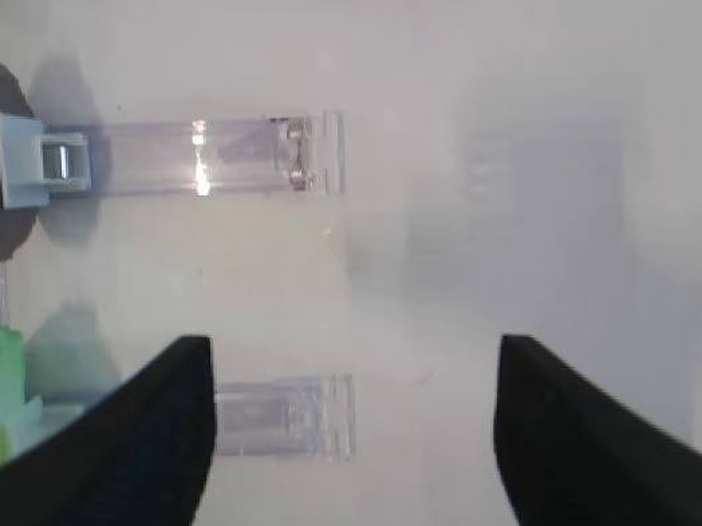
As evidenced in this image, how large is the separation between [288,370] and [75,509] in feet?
0.84

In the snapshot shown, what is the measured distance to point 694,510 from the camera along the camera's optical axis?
0.215ft

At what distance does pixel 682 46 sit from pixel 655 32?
0.01 meters

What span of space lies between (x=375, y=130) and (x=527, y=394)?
0.22m

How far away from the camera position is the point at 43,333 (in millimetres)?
321

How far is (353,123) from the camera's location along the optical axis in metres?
0.31

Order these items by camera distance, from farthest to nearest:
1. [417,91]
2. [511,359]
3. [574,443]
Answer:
[417,91], [511,359], [574,443]

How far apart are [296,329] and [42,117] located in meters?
0.16

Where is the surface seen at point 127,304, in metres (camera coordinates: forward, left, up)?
(0.319, 0.108, -0.020)

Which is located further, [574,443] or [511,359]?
[511,359]

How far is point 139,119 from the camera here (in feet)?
1.01

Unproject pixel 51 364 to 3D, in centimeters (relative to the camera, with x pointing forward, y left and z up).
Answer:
(32.3, 14.5, -4.9)

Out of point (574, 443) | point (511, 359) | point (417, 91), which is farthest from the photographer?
point (417, 91)

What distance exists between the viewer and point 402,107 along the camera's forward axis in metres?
0.31

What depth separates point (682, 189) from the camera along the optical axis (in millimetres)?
306

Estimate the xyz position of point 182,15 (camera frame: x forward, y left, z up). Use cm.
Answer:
(30.3, 7.8, 11.5)

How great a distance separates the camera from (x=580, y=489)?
0.08 meters

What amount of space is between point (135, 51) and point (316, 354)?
0.546ft

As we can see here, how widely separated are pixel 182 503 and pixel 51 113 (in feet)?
0.84

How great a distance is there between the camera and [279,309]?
0.32 meters

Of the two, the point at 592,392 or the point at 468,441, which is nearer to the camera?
the point at 592,392

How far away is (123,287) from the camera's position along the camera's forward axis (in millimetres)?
318
